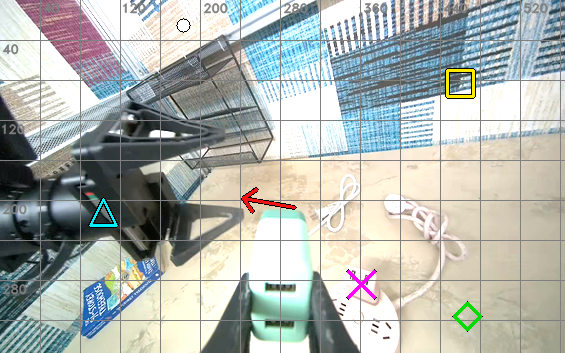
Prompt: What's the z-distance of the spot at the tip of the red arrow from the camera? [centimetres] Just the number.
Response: 63.9

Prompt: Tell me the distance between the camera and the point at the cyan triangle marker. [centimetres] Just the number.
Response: 15.0

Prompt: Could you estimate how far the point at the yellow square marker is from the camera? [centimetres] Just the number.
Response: 42.2

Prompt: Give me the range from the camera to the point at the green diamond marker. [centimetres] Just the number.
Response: 25.8

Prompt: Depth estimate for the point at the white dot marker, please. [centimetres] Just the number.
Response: 55.4

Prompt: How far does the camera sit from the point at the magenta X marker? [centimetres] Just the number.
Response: 26.5

